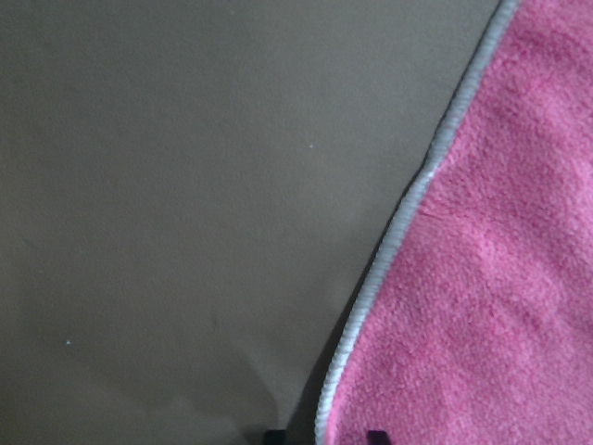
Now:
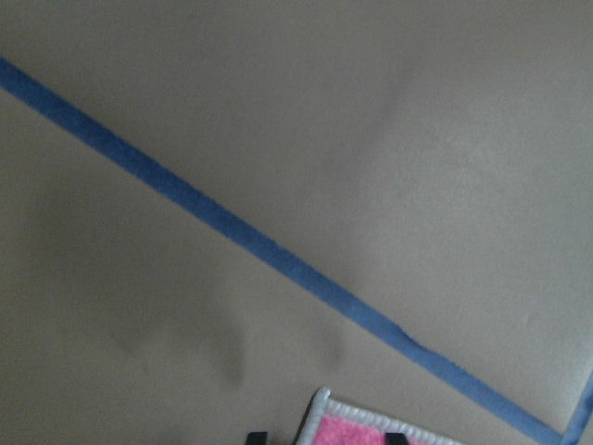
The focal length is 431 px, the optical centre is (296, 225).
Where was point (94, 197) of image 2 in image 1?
out of view
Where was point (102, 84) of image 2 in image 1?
out of view
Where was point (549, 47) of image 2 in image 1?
out of view
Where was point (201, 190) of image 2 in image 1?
out of view
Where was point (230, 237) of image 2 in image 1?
out of view
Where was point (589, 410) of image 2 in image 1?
out of view
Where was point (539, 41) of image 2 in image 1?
out of view
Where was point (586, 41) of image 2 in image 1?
out of view
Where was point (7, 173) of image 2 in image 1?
out of view
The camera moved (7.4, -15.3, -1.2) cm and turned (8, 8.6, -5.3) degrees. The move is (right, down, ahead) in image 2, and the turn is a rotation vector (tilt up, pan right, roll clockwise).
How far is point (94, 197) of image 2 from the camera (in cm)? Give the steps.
Match in image 1: out of view, so can't triangulate
Estimated depth ≈ 18.1 cm
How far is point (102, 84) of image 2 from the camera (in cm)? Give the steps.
Match in image 1: out of view, so can't triangulate
Estimated depth ≈ 18.4 cm
